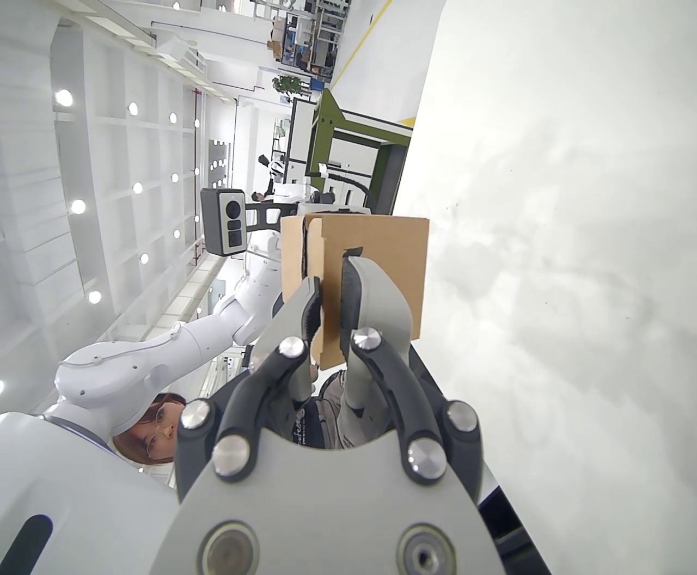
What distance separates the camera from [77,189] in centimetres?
367.8

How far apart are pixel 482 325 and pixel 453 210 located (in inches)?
7.13

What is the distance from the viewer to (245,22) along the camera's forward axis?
4264 mm

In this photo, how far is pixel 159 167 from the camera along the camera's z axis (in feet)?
16.95

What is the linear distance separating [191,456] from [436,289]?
0.41 m

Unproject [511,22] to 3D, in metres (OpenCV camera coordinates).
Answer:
(0.220, -0.318, 0.285)

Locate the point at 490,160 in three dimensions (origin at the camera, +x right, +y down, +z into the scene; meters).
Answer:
(0.199, -0.151, 0.320)

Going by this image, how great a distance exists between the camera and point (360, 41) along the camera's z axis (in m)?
3.47

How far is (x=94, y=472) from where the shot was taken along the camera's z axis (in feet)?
0.81

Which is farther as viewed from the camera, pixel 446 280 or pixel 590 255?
pixel 446 280

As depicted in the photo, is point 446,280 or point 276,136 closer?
point 446,280

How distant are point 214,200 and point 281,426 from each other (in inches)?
9.22

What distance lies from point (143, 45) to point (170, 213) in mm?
2999

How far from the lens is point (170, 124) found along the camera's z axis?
5272mm

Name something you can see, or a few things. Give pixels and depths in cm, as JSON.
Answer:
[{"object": "carton", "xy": [381, 256], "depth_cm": 15.7}]

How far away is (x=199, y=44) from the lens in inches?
171.97

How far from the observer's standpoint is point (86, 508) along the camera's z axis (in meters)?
0.22

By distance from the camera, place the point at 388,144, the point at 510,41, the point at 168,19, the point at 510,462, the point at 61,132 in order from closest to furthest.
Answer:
the point at 510,462
the point at 510,41
the point at 388,144
the point at 61,132
the point at 168,19
